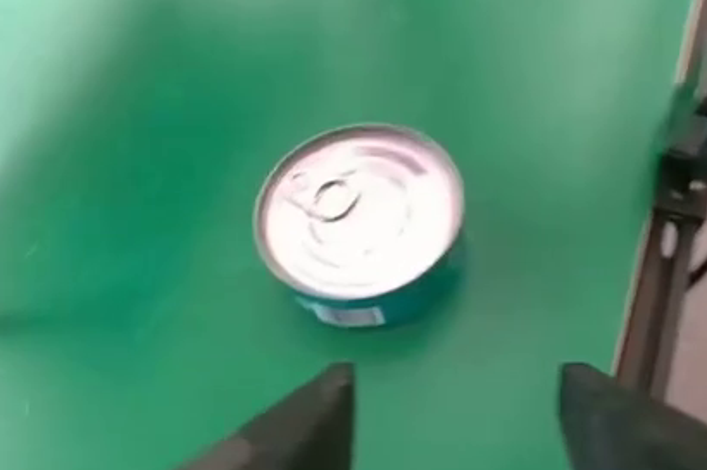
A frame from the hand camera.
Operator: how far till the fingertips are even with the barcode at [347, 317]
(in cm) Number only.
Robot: 11.0
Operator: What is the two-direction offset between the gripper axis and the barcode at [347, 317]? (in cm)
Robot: left: 3.5 / down: 3.3
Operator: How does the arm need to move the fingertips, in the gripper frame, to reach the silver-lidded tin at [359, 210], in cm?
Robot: left: 2.9 / up: 1.0 / forward: 11.6
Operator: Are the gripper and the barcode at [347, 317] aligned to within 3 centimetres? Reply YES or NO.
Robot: NO
